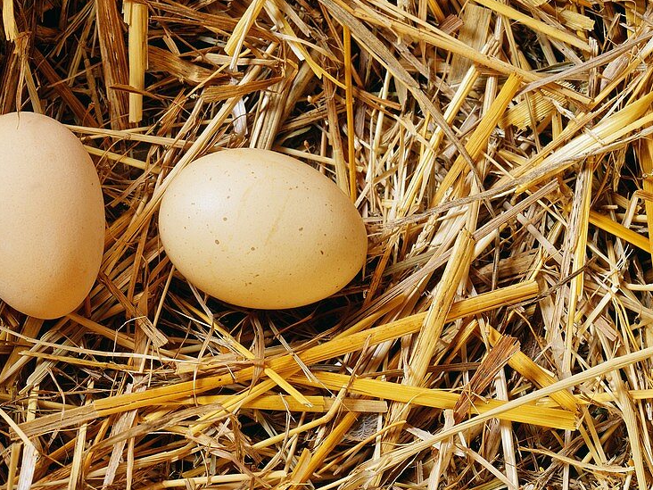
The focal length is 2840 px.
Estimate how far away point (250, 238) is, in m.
0.755
